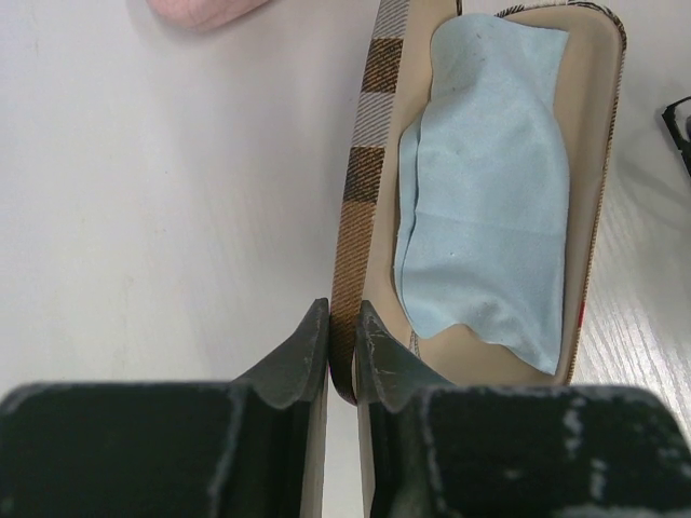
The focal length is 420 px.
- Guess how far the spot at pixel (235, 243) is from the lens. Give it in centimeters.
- about 22.6 centimeters
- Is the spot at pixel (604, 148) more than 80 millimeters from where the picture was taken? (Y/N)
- Y
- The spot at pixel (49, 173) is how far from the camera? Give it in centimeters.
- about 24.7 centimeters
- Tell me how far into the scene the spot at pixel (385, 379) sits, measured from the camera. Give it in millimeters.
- about 82 millimeters
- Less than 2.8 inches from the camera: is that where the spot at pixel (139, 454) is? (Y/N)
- Y
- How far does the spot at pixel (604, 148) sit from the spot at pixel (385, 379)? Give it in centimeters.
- about 13.0 centimeters
